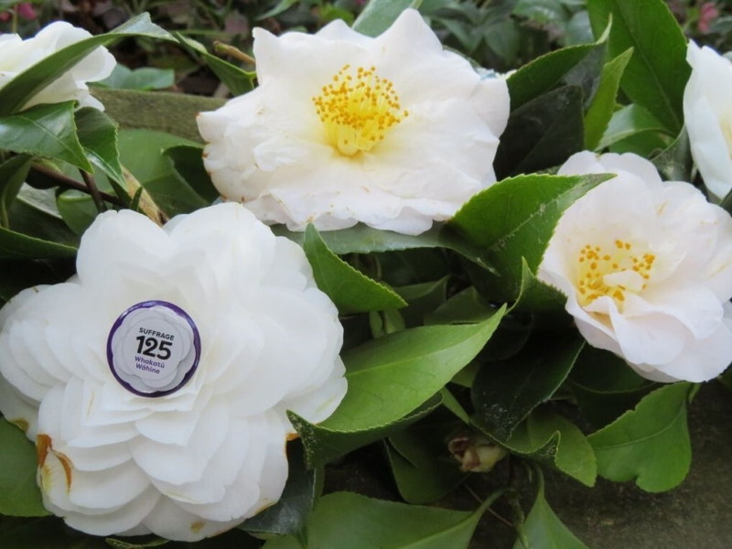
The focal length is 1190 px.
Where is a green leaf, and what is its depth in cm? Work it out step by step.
Location: (387, 242)
Endpoints: (272, 231), (491, 267)
Apparent size = √((491 − 272)² + (267 − 231)²) = 222 px
Actual size ≈ 6.7 cm
Depth = focal length × actual size ÷ apparent size = 1190 × 6.7 ÷ 222 = 35.9 cm
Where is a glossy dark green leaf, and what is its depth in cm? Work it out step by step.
Location: (404, 371)
Endpoints: (320, 424), (505, 308)
Apparent size = √((505 − 320)² + (424 − 308)²) = 218 px
Actual size ≈ 6.2 cm
Depth = focal length × actual size ÷ apparent size = 1190 × 6.2 ÷ 218 = 33.8 cm
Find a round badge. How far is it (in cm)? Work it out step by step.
Location: (154, 349)
Endpoints: (134, 392), (174, 305)
Apparent size = √((174 − 134)² + (392 − 305)²) = 96 px
Actual size ≈ 2.6 cm
Depth = focal length × actual size ÷ apparent size = 1190 × 2.6 ÷ 96 = 32.2 cm
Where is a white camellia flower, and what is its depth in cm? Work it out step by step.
Location: (357, 130)
Endpoints: (206, 146), (508, 113)
Apparent size = √((508 − 206)² + (146 − 113)²) = 304 px
Actual size ≈ 9.6 cm
Depth = focal length × actual size ÷ apparent size = 1190 × 9.6 ÷ 304 = 37.6 cm
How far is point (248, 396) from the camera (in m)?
0.325
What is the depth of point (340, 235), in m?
0.363
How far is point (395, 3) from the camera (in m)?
0.431
